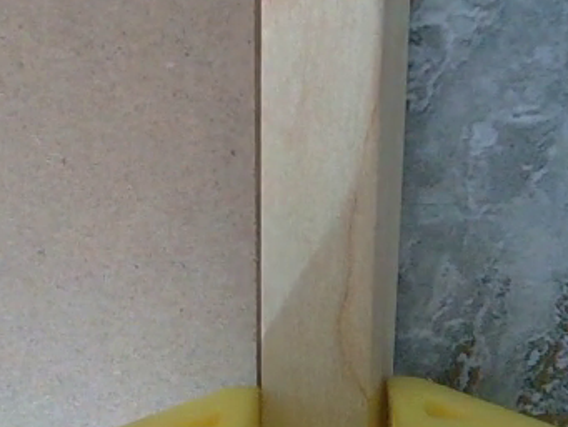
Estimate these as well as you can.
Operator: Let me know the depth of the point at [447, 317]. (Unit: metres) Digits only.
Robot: 0.093
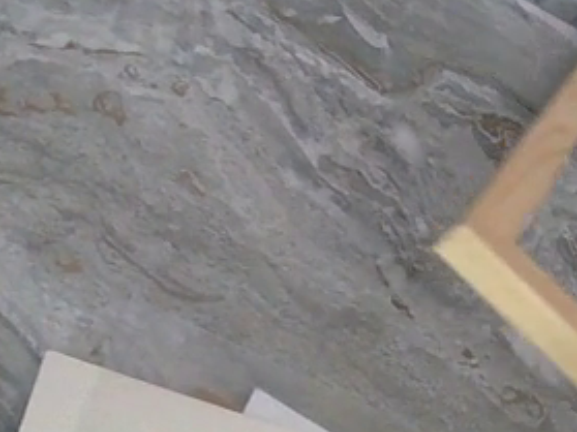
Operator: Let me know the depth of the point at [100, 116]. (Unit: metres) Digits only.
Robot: 0.309
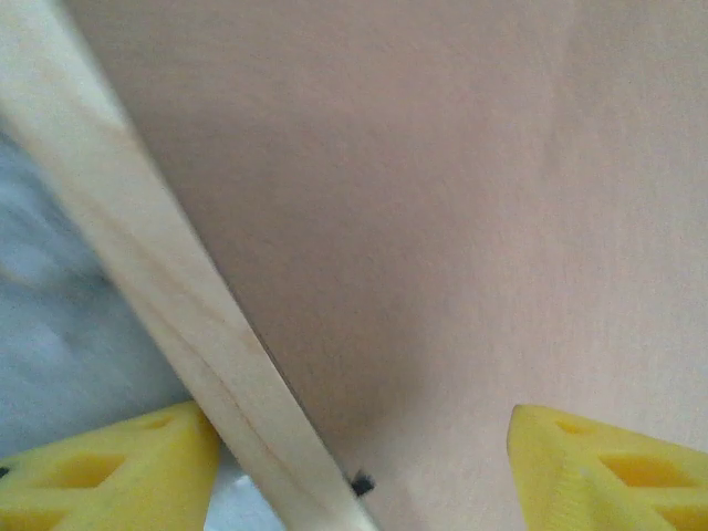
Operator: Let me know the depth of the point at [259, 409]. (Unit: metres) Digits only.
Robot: 0.080
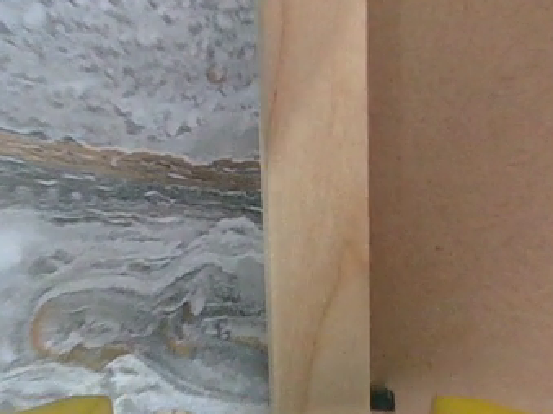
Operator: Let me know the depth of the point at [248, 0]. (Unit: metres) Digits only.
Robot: 0.103
